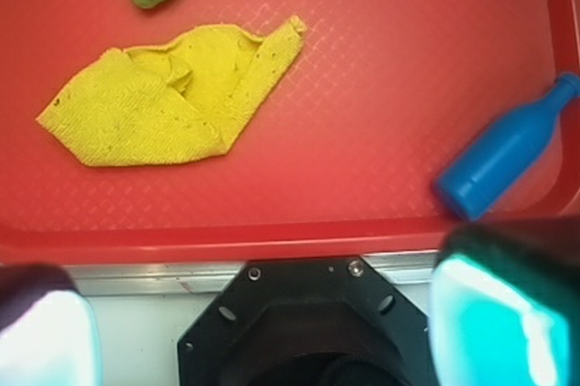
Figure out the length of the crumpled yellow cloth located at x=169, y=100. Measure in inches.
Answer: around 6.2 in
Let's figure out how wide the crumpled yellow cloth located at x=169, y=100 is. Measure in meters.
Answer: around 0.077 m
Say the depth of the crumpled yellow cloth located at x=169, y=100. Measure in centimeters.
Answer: around 29.6 cm
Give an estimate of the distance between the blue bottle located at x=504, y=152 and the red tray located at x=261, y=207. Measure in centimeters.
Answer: around 15.4 cm
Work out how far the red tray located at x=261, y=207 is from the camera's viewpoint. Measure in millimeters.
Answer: around 304 mm
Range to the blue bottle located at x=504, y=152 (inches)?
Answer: around 11.1 in
